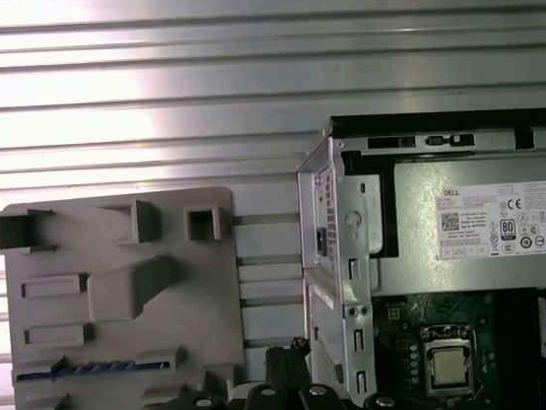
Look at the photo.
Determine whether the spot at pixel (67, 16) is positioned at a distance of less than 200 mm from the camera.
Nope.
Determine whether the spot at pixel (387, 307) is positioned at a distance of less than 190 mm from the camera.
Nope.
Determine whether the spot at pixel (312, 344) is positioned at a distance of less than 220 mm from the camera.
Nope.
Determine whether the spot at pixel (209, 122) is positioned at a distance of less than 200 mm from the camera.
Nope.
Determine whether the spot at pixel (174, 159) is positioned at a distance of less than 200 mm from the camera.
Nope.
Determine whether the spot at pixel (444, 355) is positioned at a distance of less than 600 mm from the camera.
Yep.
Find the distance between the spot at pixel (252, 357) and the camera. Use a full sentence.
The picture puts the spot at pixel (252, 357) at a depth of 372 mm.
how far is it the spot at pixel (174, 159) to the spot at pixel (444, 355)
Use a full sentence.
distance from the spot at pixel (174, 159) to the spot at pixel (444, 355) is roughly 314 mm
